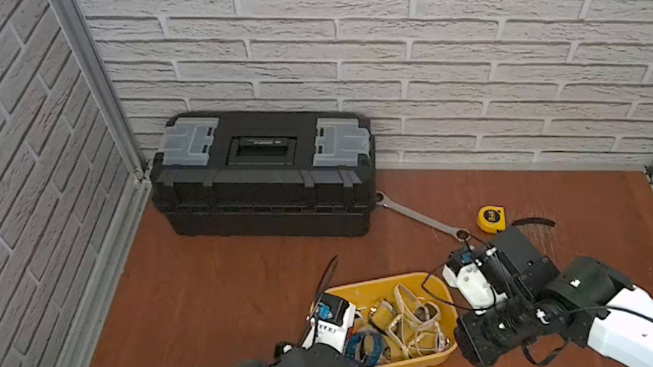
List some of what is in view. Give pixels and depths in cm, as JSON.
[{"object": "beige strap watch", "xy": [418, 319], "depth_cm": 95.4}, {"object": "yellow tape measure", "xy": [491, 218], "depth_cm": 111.0}, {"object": "silver combination wrench", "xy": [382, 199], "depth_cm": 116.2}, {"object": "black grey toolbox", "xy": [236, 173], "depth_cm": 97.8}]
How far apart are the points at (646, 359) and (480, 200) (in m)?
0.696
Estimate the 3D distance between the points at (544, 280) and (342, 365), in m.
0.247
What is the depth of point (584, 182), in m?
1.218
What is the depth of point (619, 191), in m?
1.205
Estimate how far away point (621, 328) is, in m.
0.507
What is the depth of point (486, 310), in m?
0.698
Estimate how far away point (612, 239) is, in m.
1.112
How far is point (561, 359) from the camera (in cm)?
61.5
